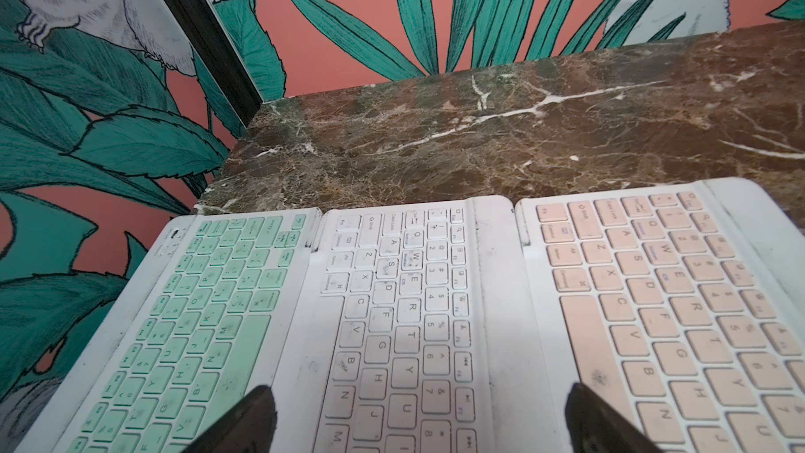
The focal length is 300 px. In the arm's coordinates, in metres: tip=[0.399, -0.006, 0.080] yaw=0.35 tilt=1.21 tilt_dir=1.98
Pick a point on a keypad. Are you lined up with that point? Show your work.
Keypad: at (404, 323)
Going straight down, the gripper lands at: (441, 438)
Error right in the picture ≈ -0.018 m
Error up in the picture ≈ 0.055 m
Picture right, in the arm's axes = (cos(yaw), sin(yaw)) = (cos(0.35), sin(0.35)) = (0.939, 0.343)
Picture up, in the arm's axes = (-sin(yaw), cos(yaw)) = (-0.343, 0.939)
Move = error right · picture right + error up · picture up = -0.018 · (0.939, 0.343) + 0.055 · (-0.343, 0.939) = (-0.036, 0.045) m
Target = tip + move = (0.399, -0.006) + (-0.036, 0.045) = (0.363, 0.039) m
Length of the move = √((-0.036)² + 0.045²) = 0.058 m
Lined up (within 0.02 m)? 0.058 ≥ 0.02, so no
